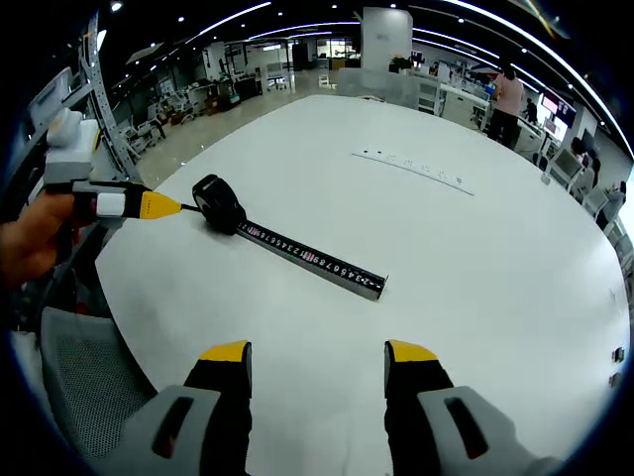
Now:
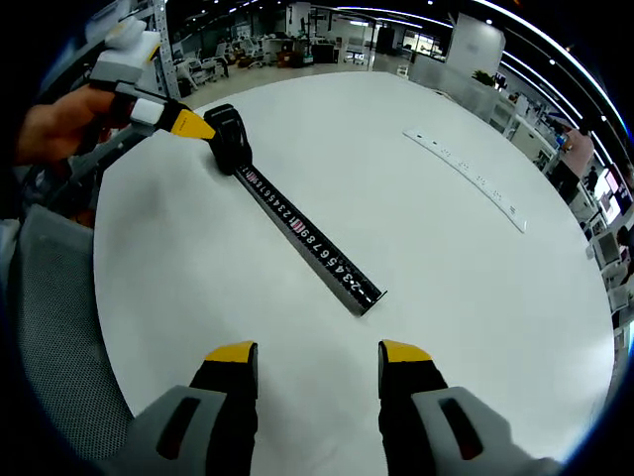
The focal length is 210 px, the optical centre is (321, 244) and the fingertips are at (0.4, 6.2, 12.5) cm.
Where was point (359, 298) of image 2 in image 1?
[373, 288]
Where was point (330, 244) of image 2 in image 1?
[337, 260]
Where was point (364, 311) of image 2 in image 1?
[378, 295]
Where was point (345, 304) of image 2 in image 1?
[363, 296]
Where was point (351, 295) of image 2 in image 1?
[366, 288]
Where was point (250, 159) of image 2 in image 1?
[244, 216]
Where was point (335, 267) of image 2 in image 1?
[347, 274]
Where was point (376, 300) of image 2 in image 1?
[384, 284]
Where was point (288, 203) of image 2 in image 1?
[294, 242]
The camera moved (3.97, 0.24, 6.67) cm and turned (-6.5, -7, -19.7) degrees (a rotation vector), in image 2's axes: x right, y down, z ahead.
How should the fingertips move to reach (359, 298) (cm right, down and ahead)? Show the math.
Same point in image 1: (373, 288)
Lens distortion: small
Corrected for the turn = (373, 288) rotated by (6.5, 7, 19.7) degrees = (385, 285)
Disparity in x = 385 - 359 = 26 px
Pixels from centre = 385 - 321 = 64 px
Depth = (focal length × move right - pixels from centre × move ahead) / disparity = (210 × 3.97 - 64 × 6.67) / 26 = (833.7 - 426.88) / 26 = 406.82 / 26 = 15.6 cm
Right of the camera ≈ 3.0 cm
Down from the camera ≈ 4.2 cm
From the fingertips = (right, down, depth) - fingertips = (3.0, 4.2, 15.6) - (0.4, 6.2, 12.5) = (2.6, -2.0, 3.1) cm
Would closing now pinch that exact spot? no
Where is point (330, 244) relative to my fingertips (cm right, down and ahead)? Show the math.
Same point in image 1: (337, 260)
Lens distortion: small
Corrected for the turn = (337, 260) rotated by (6.5, 7, 19.7) degrees = (360, 246)
Disparity in x = 360 - 330 = 30 px
Pixels from centre = 360 - 321 = 39 px
Depth = (focal length × move right - pixels from centre × move ahead) / disparity = (210 × 3.97 - 39 × 6.67) / 30 = (833.7 - 260.13) / 30 = 573.57 / 30 = 19.1 cm
Right of the camera = (x - centre x) × depth / focal length = (330 - 321) × 19.1 / 210 = 0.8 cm
Down from the camera = (y - centre y) × depth / focal length = (244 - 244) × 19.1 / 210 = 0.0 cm
From the fingertips = (right, down, depth) - fingertips = (0.8, 0.0, 19.1) - (0.4, 6.2, 12.5) = (0.4, -6.2, 6.6) cm
Would closing now pinch that exact spot? no
